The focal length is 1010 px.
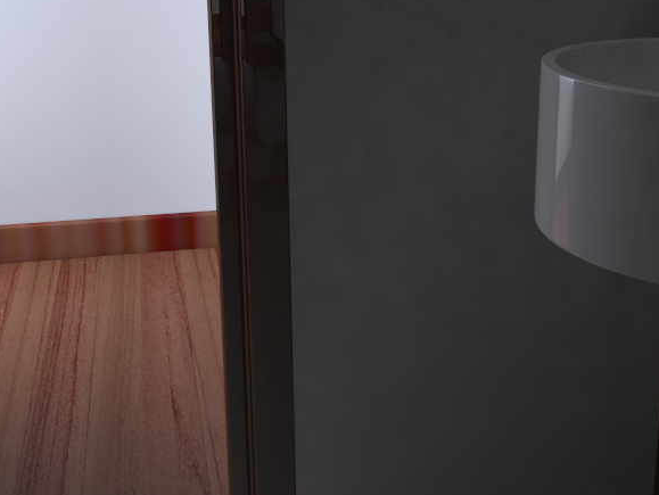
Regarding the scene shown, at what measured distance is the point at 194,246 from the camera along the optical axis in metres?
3.05

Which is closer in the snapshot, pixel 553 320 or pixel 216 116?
pixel 216 116

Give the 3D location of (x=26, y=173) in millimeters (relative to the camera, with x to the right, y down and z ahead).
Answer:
(-848, -211, 2915)

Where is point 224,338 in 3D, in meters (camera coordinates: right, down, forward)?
(-0.16, 0.14, 1.55)

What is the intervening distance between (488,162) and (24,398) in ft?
4.01

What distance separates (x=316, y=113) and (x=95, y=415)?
1013mm

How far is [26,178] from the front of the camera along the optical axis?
292 cm

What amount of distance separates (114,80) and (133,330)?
2.53ft

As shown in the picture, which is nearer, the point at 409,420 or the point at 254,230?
the point at 254,230

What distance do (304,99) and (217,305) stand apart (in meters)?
1.35

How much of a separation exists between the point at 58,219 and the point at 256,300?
1.67 meters

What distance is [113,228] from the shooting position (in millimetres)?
2986

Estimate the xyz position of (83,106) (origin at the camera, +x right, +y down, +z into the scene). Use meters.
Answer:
(-0.69, -0.40, 2.88)

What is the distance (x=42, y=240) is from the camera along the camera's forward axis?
117 inches

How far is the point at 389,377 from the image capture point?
1533mm

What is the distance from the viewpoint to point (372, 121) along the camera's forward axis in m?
1.40

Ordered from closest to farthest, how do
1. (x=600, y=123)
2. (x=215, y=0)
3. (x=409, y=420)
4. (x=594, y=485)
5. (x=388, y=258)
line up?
(x=600, y=123) < (x=215, y=0) < (x=388, y=258) < (x=409, y=420) < (x=594, y=485)

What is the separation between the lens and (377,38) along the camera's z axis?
4.46ft

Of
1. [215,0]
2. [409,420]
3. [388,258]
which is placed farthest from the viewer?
[409,420]

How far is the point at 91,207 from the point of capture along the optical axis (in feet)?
9.78

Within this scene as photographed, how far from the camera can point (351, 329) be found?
1.49m

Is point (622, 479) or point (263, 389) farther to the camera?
point (622, 479)

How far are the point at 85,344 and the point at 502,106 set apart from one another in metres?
1.37
